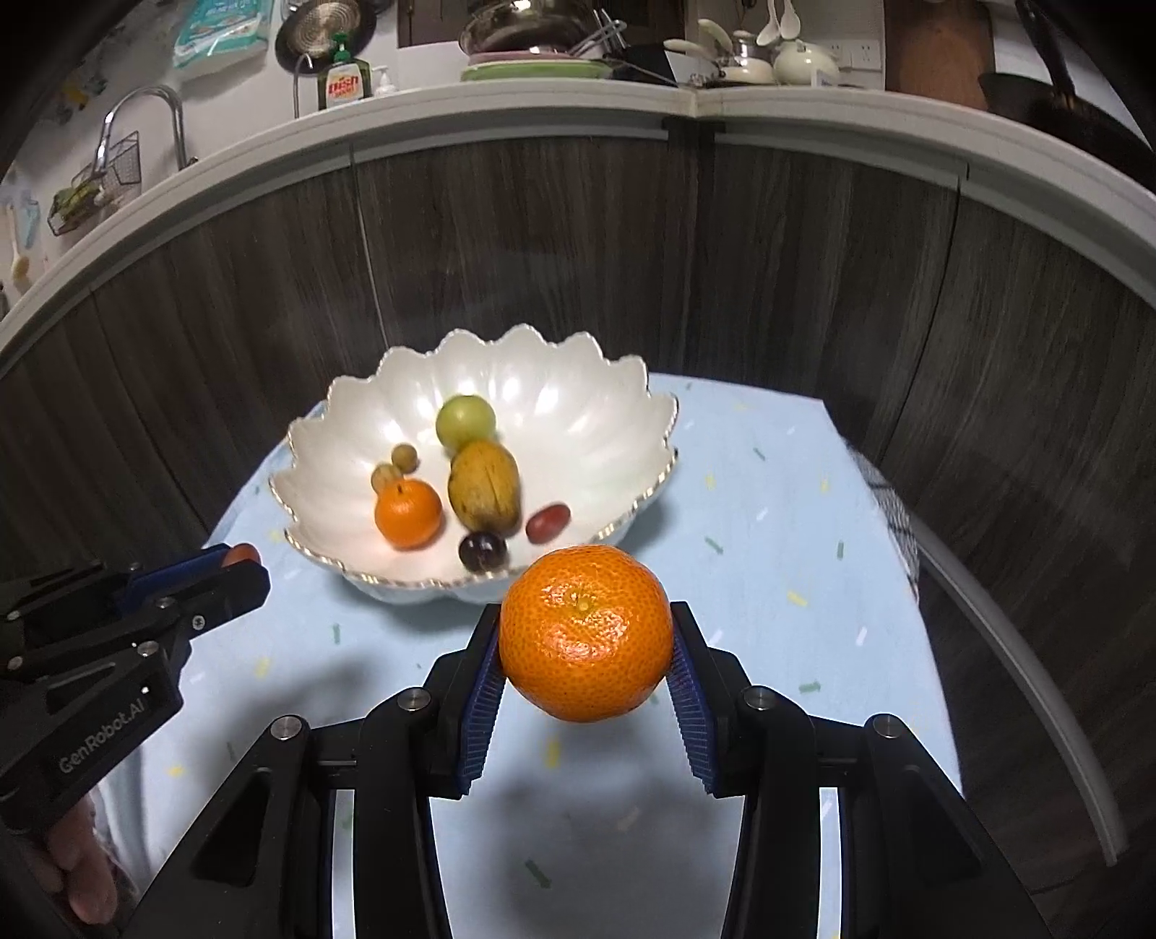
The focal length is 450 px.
Would the orange located at (x=587, y=630) make it through a 3 centimeters-wide passage? (yes/no)
No.

Compute the norm of the vector from the green round fruit located at (x=467, y=419) to the orange located at (x=587, y=630). A rough figure will do.
Roughly 26 centimeters.

